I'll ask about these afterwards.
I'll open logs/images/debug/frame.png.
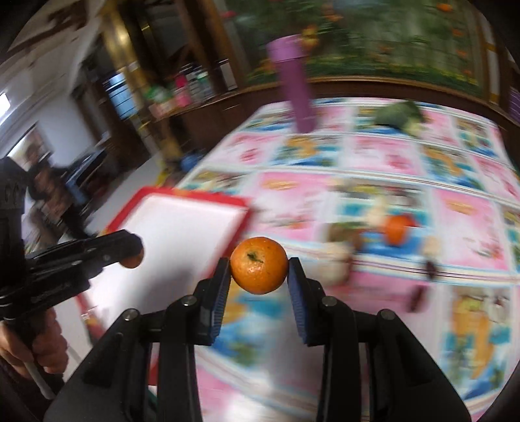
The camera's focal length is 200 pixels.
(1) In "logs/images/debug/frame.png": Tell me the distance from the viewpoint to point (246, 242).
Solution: Roughly 12 centimetres from the viewpoint.
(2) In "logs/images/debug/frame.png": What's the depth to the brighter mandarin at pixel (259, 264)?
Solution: 11 centimetres from the camera.
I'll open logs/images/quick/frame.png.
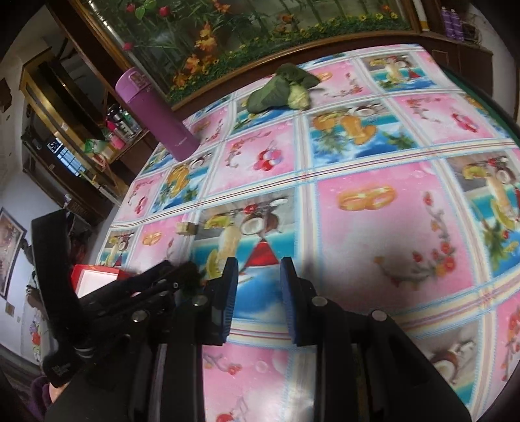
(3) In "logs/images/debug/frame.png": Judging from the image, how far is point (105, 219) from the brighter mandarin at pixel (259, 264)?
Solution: Roughly 298 centimetres in a straight line.
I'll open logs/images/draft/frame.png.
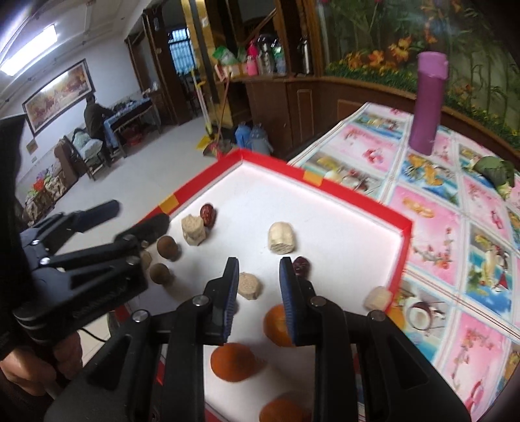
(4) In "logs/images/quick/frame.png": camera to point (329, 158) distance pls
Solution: 20 centimetres or so.
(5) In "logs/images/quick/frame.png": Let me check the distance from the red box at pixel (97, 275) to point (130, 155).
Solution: They're about 143 centimetres apart.
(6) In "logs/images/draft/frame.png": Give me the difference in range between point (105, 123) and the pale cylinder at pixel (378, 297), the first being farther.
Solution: My estimate is 212 centimetres.
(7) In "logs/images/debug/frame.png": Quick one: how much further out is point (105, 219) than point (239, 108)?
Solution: Point (105, 219) sits 82 centimetres further back.
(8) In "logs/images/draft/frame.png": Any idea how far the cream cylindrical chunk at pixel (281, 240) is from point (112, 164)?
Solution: That's roughly 365 centimetres.
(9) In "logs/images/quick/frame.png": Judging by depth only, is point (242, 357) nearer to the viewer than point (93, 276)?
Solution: Yes.
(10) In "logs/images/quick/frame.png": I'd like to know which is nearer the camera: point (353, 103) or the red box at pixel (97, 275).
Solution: It's point (353, 103).
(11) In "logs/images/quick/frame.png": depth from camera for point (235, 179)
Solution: Around 26 centimetres.
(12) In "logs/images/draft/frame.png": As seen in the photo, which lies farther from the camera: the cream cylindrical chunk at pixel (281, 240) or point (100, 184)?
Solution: Point (100, 184) sits farther back.
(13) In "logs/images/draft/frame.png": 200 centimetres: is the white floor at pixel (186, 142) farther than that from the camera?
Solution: Yes.
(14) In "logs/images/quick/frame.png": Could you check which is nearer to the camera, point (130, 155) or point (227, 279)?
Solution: Point (227, 279), it seems.
